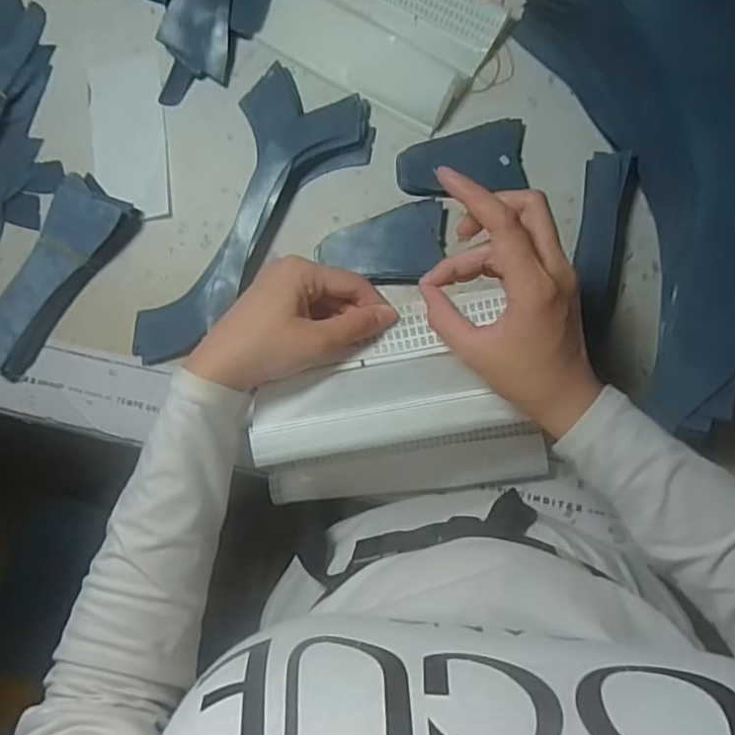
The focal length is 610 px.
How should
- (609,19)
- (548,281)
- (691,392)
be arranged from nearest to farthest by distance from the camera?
(548,281), (691,392), (609,19)

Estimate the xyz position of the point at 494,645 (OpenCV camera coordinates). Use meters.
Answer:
(0.042, 0.092, 0.206)

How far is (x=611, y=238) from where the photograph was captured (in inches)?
17.62

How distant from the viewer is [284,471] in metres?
0.465

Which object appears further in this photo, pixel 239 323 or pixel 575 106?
pixel 575 106

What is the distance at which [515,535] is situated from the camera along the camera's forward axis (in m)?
0.353

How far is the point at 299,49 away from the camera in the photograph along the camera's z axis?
512 millimetres

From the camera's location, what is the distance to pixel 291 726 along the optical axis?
17.4 centimetres

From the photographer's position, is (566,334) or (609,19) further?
(609,19)

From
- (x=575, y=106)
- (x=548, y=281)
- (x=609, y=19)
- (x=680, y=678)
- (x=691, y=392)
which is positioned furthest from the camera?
(x=575, y=106)

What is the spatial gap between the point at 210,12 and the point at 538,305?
38.3cm

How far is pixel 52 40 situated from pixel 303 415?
17.09 inches

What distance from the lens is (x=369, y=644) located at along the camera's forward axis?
0.199 m

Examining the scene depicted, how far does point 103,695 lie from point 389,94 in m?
0.466

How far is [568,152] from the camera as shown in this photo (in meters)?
0.484

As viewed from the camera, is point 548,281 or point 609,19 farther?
point 609,19

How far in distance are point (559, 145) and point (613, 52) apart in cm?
7.1

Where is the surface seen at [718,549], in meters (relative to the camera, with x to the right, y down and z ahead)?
(0.176, 0.091, 0.315)

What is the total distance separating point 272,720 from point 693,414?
32.0cm

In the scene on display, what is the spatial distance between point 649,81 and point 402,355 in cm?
25.9

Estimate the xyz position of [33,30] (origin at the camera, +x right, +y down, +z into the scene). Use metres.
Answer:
(-0.300, -0.303, 0.532)

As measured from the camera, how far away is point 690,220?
0.411m

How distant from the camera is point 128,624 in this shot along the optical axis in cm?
33.5
